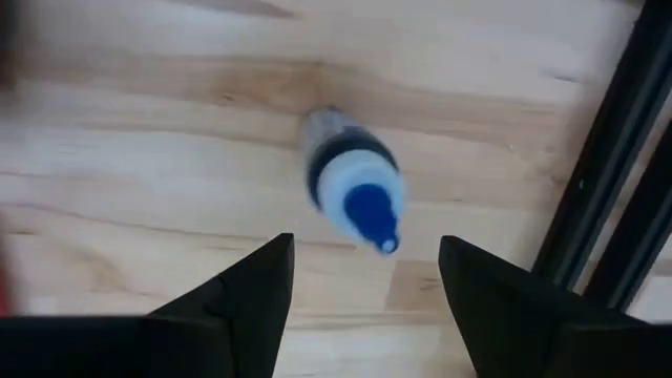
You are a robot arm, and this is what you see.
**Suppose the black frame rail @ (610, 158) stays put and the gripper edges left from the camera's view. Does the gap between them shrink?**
No

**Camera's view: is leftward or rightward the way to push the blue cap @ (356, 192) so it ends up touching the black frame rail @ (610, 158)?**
Rightward

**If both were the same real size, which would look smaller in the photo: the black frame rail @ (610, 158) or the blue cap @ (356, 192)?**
The black frame rail

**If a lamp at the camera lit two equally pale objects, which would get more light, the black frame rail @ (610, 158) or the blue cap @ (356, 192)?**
The blue cap

